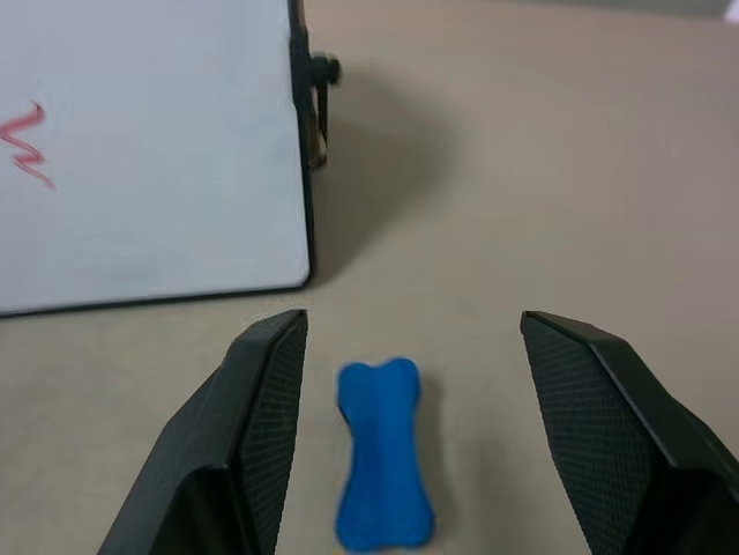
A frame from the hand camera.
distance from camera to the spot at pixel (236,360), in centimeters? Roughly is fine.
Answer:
7 centimetres
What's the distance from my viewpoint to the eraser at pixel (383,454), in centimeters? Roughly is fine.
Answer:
17 centimetres
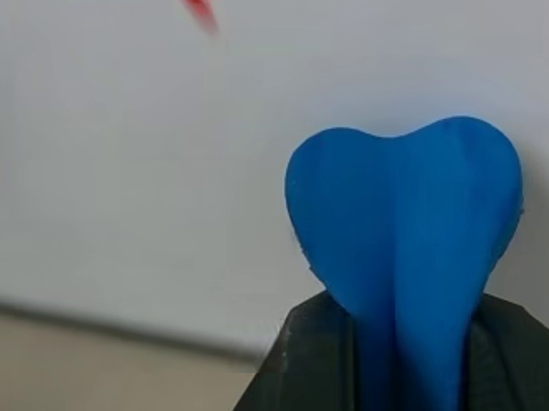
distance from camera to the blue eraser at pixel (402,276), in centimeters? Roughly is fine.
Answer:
8 centimetres
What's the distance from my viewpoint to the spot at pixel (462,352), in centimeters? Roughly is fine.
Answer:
8 centimetres
